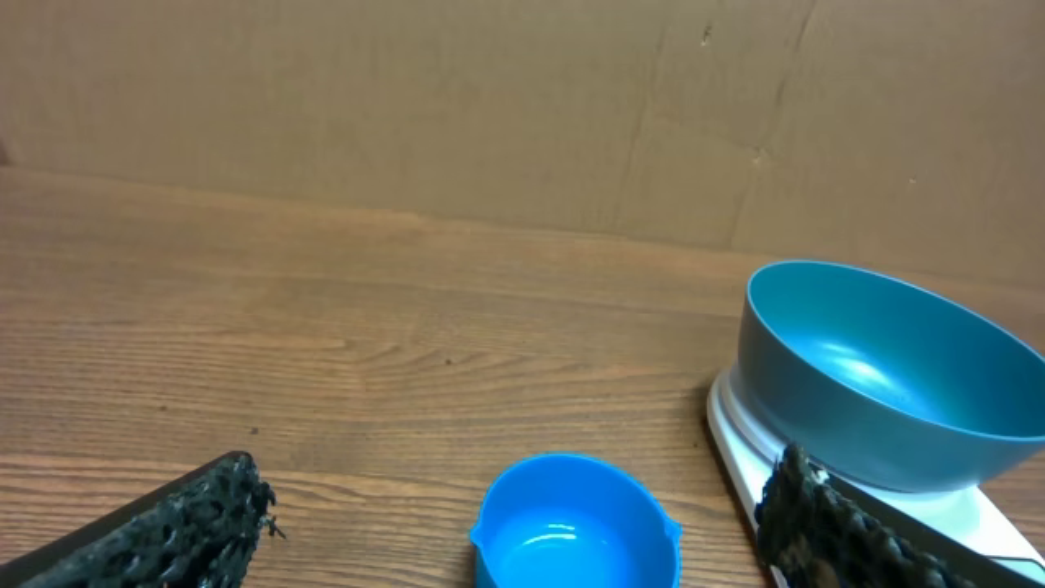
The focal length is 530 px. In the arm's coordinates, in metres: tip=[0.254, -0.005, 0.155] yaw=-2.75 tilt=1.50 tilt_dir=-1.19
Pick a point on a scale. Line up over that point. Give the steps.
Scale: pixel (959, 513)
Spot straight below the gripper: below the image
Error right in the image ≈ 0.272 m
Error up in the image ≈ 0.131 m
Image right, in the arm's axes = (cos(yaw), sin(yaw)) = (cos(-2.75), sin(-2.75)) = (-0.924, -0.382)
Image up, in the arm's axes = (-sin(yaw), cos(yaw)) = (0.382, -0.924)
Move = error right × image right + error up × image up = 0.272 × (-0.924, -0.382) + 0.131 × (0.382, -0.924) = (-0.201, -0.225) m
New position = tip + move = (0.254, -0.005) + (-0.201, -0.225) = (0.053, -0.230) m
Length of the move = √((-0.201)² + (-0.225)²) = 0.302 m
Lined up before the move (within 0.02 m)? 0.302 ≥ 0.02, so no
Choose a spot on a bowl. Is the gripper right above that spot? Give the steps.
Bowl: pixel (890, 381)
Spot straight below the gripper: below the image
Error right in the image ≈ 0.272 m
Error up in the image ≈ 0.218 m
Image right, in the arm's axes = (cos(yaw), sin(yaw)) = (cos(-2.75), sin(-2.75)) = (-0.924, -0.382)
Image up, in the arm's axes = (-sin(yaw), cos(yaw)) = (0.382, -0.924)
Move = error right × image right + error up × image up = 0.272 × (-0.924, -0.382) + 0.218 × (0.382, -0.924) = (-0.168, -0.305) m
New position = tip + move = (0.254, -0.005) + (-0.168, -0.305) = (0.086, -0.310) m
Length of the move = √((-0.168)² + (-0.305)²) = 0.348 m
Lined up (within 0.02 m)? 0.348 ≥ 0.02, so no
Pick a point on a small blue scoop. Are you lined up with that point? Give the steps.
Small blue scoop: pixel (575, 530)
Spot straight below the gripper: below the image
Error right in the image ≈ 0.051 m
Error up in the image ≈ 0.105 m
Image right, in the arm's axes = (cos(yaw), sin(yaw)) = (cos(-2.75), sin(-2.75)) = (-0.924, -0.382)
Image up, in the arm's axes = (-sin(yaw), cos(yaw)) = (0.382, -0.924)
Move = error right × image right + error up × image up = 0.051 × (-0.924, -0.382) + 0.105 × (0.382, -0.924) = (-0.007, -0.117) m
New position = tip + move = (0.254, -0.005) + (-0.007, -0.117) = (0.247, -0.122) m
Length of the move = √((-0.007)² + (-0.117)²) = 0.117 m
Lined up (within 0.02 m)? 0.117 ≥ 0.02, so no
